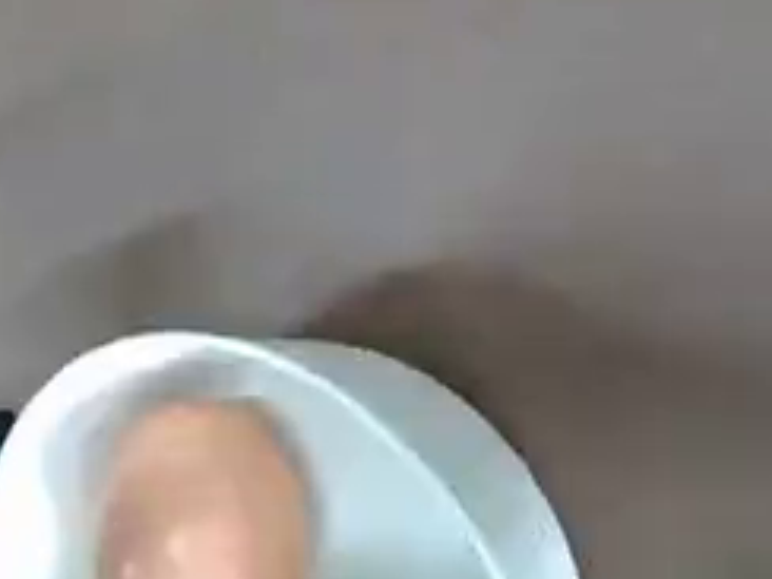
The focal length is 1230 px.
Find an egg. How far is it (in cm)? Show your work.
Location: (204, 545)
Opposite edges: (98, 550), (312, 563)
Size in pixels = sqrt((312 - 98)^2 + (563 - 550)^2) = 214 px
True size: about 3.9 cm
Depth = focal length * true size / size in pixels = 1230 * 3.9 / 214 = 22.4 cm
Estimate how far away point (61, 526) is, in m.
0.224
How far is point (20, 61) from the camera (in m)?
0.288
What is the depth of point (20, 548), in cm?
22.4
